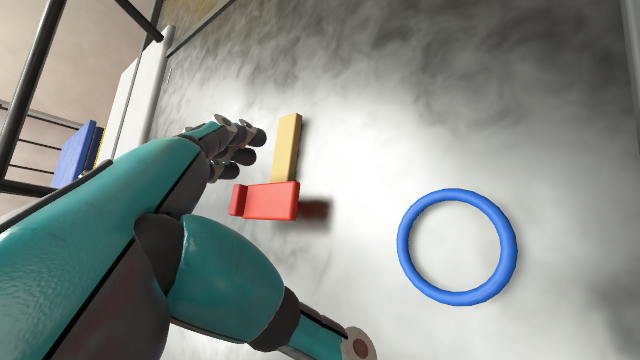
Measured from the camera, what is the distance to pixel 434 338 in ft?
1.025

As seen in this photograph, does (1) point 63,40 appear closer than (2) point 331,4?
No

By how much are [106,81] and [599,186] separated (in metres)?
6.092

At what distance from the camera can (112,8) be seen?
493.5cm

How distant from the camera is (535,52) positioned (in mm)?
312

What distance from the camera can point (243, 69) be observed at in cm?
75.7

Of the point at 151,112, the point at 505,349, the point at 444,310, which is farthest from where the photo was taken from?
the point at 151,112

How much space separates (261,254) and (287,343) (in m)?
0.021

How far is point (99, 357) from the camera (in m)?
0.039

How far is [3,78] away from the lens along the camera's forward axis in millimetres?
3948

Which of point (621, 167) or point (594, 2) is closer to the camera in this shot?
point (621, 167)

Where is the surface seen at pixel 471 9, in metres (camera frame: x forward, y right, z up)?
(0.372, 0.191, 0.215)

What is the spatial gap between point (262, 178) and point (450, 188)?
36.8 cm

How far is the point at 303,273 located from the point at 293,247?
47 millimetres

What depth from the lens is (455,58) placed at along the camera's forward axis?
371 mm

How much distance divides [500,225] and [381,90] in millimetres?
249

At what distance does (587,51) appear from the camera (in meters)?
0.282

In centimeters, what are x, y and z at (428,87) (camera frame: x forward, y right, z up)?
(38.7, 14.2, 12.1)

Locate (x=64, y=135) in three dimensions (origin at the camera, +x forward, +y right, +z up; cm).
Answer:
(464.3, -401.8, 70.0)

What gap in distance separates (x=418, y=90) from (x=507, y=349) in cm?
30.5

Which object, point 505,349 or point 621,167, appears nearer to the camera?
point 621,167

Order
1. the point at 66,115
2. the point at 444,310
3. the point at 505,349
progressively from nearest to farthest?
the point at 505,349, the point at 444,310, the point at 66,115

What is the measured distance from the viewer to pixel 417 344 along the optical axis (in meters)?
0.322
